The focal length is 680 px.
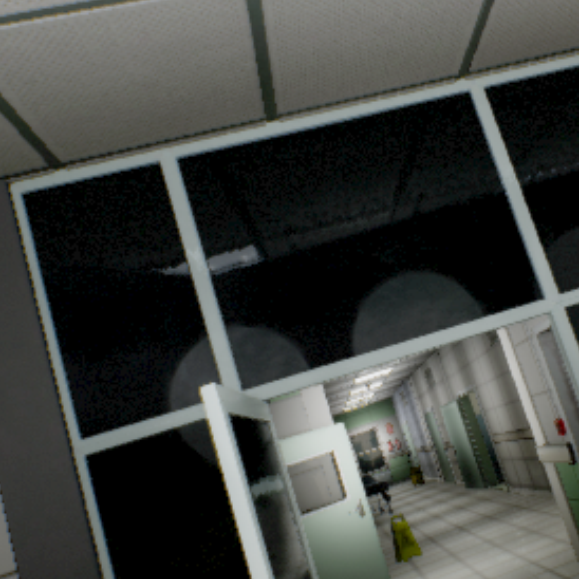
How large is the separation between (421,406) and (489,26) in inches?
702

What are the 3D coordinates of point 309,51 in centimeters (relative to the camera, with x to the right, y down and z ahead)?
(12, -100, 296)

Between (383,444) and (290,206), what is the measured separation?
24037 mm

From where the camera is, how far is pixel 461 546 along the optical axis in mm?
8733

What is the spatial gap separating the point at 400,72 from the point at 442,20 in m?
0.39

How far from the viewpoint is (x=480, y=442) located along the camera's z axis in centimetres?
1412

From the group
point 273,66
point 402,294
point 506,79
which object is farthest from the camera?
point 506,79

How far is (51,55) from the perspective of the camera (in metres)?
2.67

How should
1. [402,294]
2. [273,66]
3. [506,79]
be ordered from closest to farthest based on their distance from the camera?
[273,66]
[402,294]
[506,79]

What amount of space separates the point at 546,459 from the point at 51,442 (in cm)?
454

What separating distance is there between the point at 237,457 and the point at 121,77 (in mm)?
1581

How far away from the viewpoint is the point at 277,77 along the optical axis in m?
3.10

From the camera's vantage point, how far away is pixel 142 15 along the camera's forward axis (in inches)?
101

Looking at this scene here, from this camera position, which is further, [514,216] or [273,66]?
[514,216]

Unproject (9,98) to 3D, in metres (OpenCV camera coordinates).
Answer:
(-1.00, -0.71, 2.85)

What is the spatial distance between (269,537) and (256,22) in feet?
6.30

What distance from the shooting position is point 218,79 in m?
3.02

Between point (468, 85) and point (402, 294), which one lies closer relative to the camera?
point (402, 294)

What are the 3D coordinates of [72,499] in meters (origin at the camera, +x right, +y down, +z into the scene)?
(-0.86, 0.89, 3.06)

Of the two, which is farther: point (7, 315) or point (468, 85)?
point (468, 85)

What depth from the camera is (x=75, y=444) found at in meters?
3.15

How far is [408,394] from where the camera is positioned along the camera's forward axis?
21.7 meters

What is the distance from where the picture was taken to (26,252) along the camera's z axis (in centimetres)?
338
